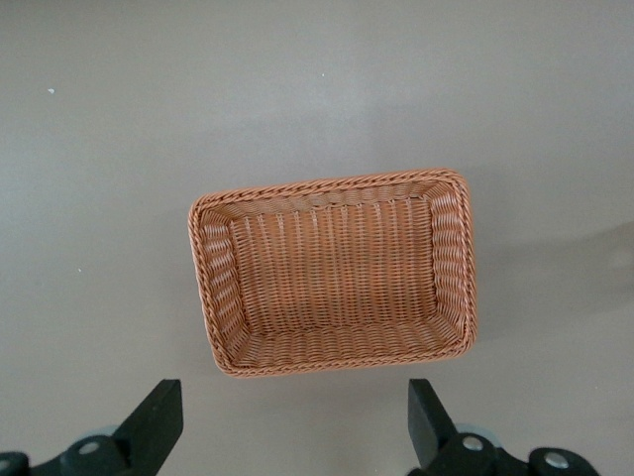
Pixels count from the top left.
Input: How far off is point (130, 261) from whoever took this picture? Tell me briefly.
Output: Looks like 0.540 m.
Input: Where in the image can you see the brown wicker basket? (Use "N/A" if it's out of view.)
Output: (461, 248)
